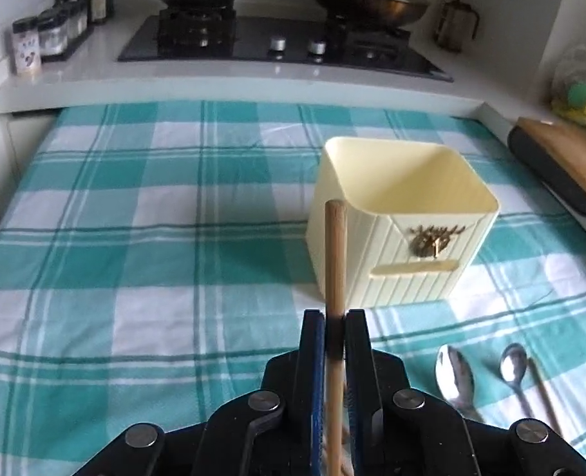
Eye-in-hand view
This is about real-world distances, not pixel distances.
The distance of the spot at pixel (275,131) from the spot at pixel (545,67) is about 77.3 centimeters.
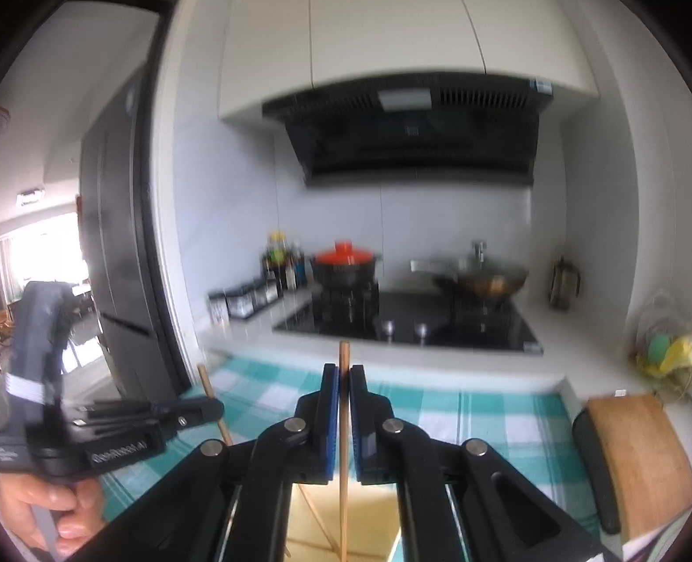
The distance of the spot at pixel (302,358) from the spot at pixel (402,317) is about 33.8 centimeters.
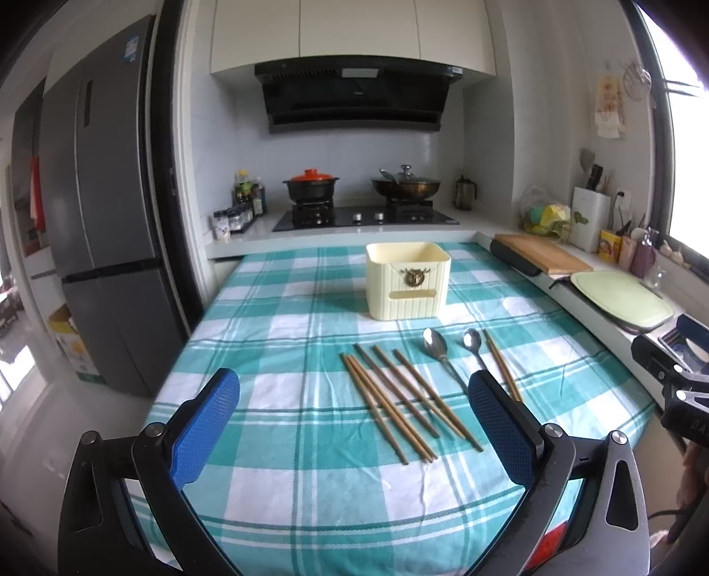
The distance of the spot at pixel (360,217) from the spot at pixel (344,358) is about 73.1 centimeters.
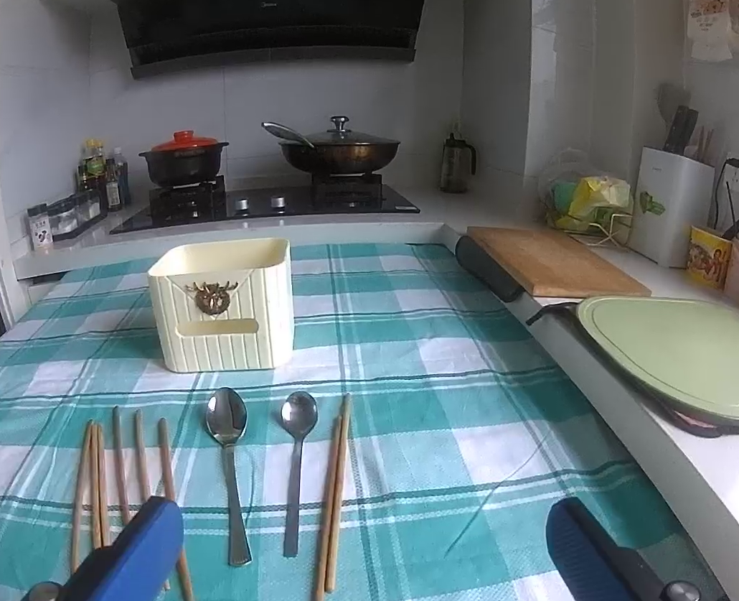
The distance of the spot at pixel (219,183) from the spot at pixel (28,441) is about 98.2 centimeters.
